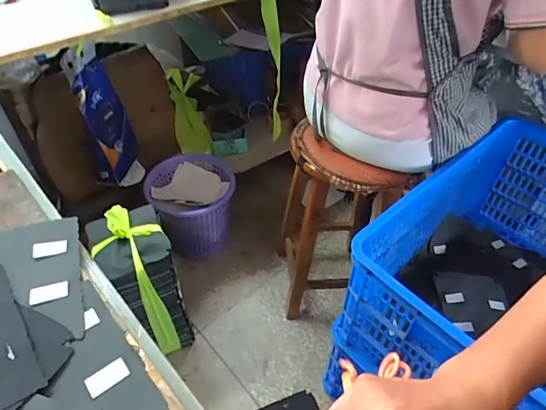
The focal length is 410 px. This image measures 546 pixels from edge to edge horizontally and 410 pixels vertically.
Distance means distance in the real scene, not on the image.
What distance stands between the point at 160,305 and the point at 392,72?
30.22 inches

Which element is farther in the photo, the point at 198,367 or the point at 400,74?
the point at 198,367

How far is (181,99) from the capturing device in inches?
74.85

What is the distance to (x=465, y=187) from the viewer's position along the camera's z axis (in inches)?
40.44

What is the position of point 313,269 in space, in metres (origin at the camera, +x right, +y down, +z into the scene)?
(0.140, 0.222, 1.408)

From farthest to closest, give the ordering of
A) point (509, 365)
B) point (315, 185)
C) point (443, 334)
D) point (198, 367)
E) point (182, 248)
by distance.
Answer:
point (182, 248)
point (198, 367)
point (315, 185)
point (443, 334)
point (509, 365)

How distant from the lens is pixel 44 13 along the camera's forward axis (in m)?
1.410

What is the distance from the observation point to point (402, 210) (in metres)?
0.761

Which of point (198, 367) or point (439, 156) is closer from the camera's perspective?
point (439, 156)

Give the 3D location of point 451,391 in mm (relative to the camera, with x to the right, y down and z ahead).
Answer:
(110, 115, 254)

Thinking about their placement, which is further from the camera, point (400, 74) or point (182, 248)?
point (182, 248)

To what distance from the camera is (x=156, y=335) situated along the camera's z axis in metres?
1.112

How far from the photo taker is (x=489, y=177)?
102.4cm

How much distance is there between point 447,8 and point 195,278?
116.0cm

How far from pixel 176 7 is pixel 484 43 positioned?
2.828 feet

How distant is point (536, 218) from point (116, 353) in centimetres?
103.6

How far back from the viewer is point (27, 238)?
0.513 m

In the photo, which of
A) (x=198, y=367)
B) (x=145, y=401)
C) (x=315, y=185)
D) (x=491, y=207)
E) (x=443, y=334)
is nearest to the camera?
(x=145, y=401)

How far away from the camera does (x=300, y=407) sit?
109.5 cm

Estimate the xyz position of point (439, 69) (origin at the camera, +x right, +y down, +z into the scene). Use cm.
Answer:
(27.2, -22.2, 67.3)

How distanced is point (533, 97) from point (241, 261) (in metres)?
1.088

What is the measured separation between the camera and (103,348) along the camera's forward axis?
0.404 m

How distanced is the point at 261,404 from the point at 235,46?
4.084ft
